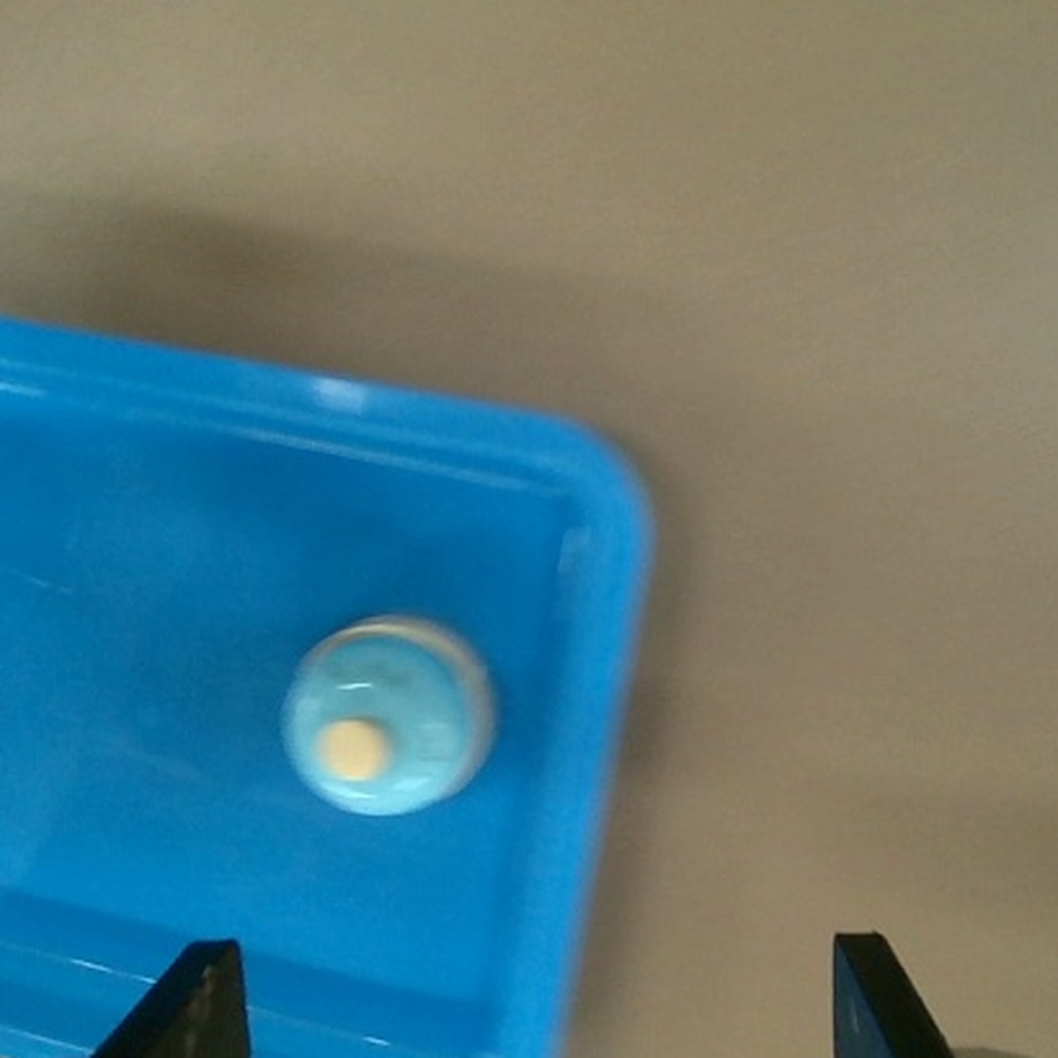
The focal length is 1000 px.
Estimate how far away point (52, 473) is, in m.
0.348
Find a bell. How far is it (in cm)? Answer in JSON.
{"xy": [385, 716], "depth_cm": 30.3}
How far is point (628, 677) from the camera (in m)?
0.332
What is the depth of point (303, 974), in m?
0.374
